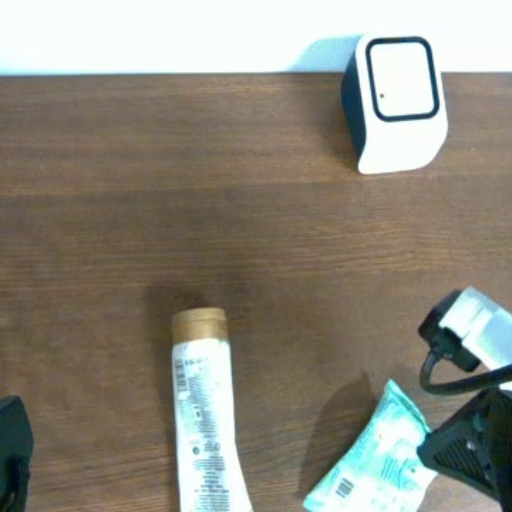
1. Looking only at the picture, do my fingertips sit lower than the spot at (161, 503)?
No.
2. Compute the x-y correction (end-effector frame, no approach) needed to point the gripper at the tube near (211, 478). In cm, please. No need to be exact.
Left 4 cm, down 23 cm.
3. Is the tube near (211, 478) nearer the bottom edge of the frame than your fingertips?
Yes.
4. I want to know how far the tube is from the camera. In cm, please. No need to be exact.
Roughly 35 cm.
